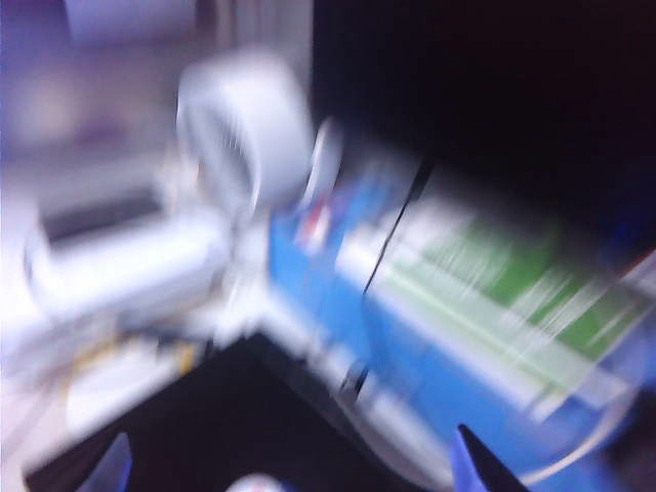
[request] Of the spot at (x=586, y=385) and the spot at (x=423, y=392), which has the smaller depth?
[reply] the spot at (x=586, y=385)
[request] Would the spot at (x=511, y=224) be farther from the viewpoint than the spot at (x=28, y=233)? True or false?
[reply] false
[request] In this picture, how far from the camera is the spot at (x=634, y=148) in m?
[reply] 0.345 m
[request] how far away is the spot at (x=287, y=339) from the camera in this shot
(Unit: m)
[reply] 0.556 m
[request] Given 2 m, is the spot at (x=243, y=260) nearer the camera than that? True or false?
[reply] true
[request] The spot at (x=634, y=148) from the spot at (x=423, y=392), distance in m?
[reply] 0.279 m
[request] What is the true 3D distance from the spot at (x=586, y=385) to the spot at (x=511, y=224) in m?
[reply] 0.153 m
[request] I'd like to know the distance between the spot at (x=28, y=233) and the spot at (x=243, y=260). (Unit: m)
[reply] 0.307 m
